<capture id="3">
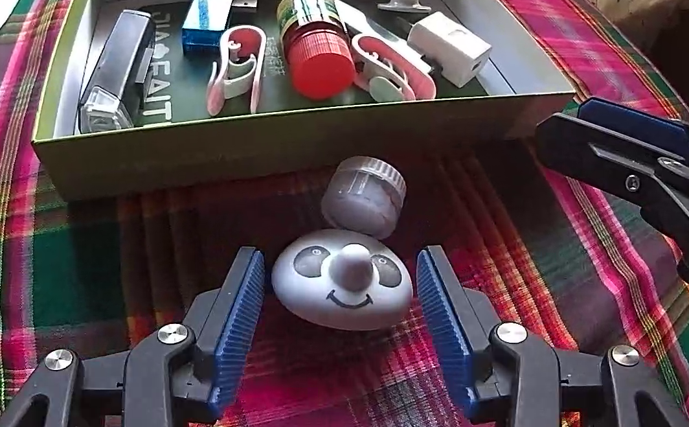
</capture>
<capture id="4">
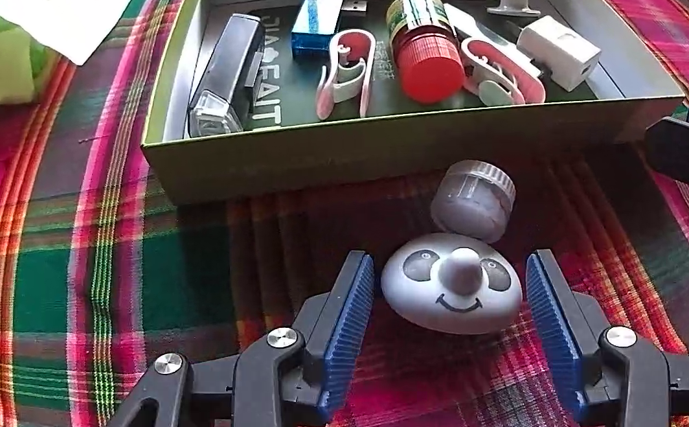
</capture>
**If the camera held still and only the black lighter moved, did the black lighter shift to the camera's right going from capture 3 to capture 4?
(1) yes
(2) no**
(1) yes

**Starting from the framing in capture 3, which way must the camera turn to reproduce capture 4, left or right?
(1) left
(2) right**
(1) left

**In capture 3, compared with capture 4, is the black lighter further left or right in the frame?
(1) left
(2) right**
(1) left

